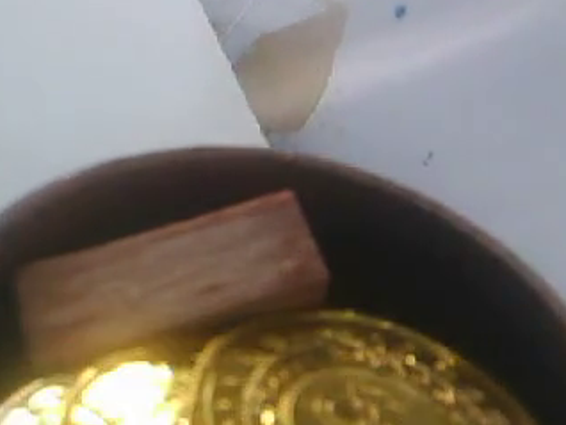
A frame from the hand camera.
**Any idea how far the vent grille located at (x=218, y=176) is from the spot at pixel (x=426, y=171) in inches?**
I can't answer that: there isn't a vent grille in the photo.

**small wooden block visible? True or false?**
True

